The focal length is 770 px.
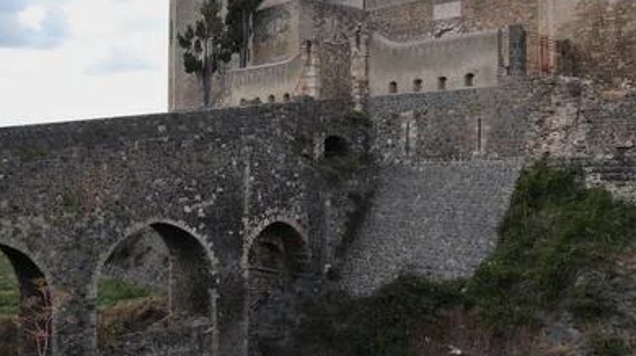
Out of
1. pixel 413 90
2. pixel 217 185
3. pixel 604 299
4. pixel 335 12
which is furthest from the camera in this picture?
pixel 335 12

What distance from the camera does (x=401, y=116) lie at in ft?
72.0

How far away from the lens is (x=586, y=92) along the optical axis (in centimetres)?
1844

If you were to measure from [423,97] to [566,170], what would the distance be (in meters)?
4.73

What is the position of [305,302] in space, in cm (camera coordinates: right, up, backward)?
(-33, -338, -2096)

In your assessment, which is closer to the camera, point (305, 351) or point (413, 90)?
point (305, 351)

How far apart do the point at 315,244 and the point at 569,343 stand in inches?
321

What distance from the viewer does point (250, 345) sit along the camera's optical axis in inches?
793

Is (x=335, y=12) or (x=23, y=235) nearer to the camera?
(x=23, y=235)

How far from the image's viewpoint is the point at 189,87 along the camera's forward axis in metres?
39.2

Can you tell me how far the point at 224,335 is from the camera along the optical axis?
19339 millimetres

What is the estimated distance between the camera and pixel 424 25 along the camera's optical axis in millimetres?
31006

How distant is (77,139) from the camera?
1668cm

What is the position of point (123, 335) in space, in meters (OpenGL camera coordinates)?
(-4.43, -3.58, -17.61)

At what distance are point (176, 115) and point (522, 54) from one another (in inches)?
367

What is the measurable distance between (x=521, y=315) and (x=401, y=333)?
116 inches

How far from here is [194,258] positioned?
763 inches

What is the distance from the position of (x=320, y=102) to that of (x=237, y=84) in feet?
28.5

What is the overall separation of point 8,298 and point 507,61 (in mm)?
16550

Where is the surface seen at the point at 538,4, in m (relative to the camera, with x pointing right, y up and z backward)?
(7.63, 6.00, -26.35)

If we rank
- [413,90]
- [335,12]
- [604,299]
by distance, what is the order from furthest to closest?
[335,12]
[413,90]
[604,299]

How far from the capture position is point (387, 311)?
18.8 m

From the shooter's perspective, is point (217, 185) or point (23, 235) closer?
point (23, 235)
